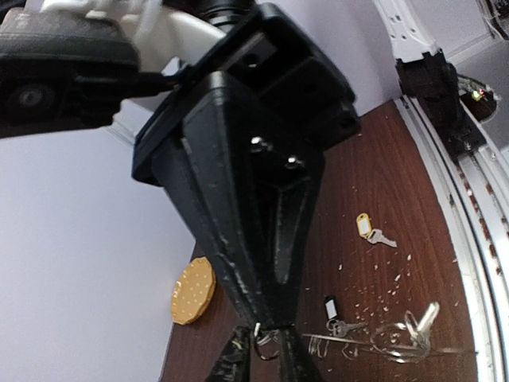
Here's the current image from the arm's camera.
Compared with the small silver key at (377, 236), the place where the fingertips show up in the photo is lower.
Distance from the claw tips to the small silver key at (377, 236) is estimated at 34.7 cm.
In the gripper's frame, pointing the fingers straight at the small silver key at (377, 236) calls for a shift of 17.5 cm right and 13.1 cm down.
